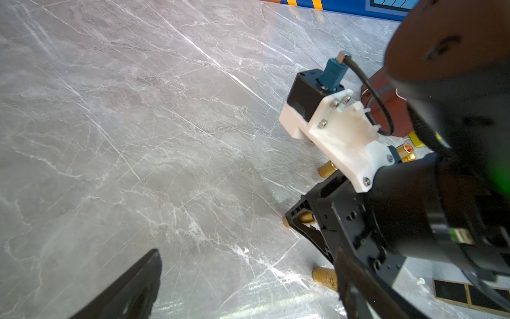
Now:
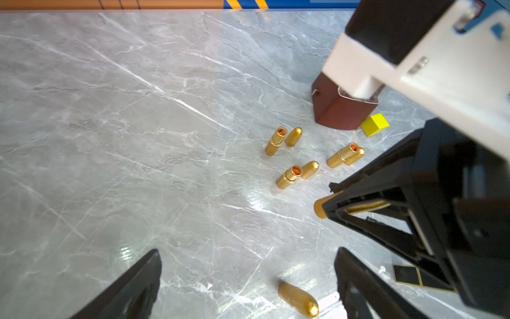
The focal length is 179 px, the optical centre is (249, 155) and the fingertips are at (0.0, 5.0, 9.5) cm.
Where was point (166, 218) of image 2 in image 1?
[212, 178]
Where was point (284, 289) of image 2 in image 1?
[321, 273]
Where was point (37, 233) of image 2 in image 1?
[100, 165]
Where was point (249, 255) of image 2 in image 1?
[286, 231]
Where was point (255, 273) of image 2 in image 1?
[291, 251]
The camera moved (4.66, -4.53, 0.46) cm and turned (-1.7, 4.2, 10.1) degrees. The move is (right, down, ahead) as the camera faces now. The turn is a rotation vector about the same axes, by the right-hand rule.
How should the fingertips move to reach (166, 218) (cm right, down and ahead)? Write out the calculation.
In image 1: (212, 178)
Lens distortion: small, but non-square pixels can throw off triangulation
Estimated depth ≈ 23.6 cm
Right of the camera ≈ -10.9 cm
Down from the camera ≈ 7.7 cm
From the fingertips = (right, down, depth) − fingertips = (-10.9, 7.7, 23.6) − (0.0, 5.0, 9.5) = (-10.9, 2.7, 14.1) cm
Between the fingers? no
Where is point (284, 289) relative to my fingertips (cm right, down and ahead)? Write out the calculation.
In image 1: (321, 273)
Lens distortion: small
With the camera's turn undone = (321, 273) rotated by (1.7, -4.2, -10.1) degrees = (323, 250)
Parallax in x = 323 − 284 = 39 px
Pixels from centre = 323 − 249 = 74 px
Depth = (focal length × move right − pixels from centre × move ahead) ÷ parallax = (179 × 4.66 − 74 × 0.46) ÷ 39 = (834.14 − 34.04) ÷ 39 = 800.1 ÷ 39 = 20.5 cm
Right of the camera ≈ 4.1 cm
Down from the camera ≈ 14.3 cm
From the fingertips = (right, down, depth) − fingertips = (4.1, 14.3, 20.5) − (0.0, 5.0, 9.5) = (4.1, 9.3, 11.0) cm
Between the fingers? no
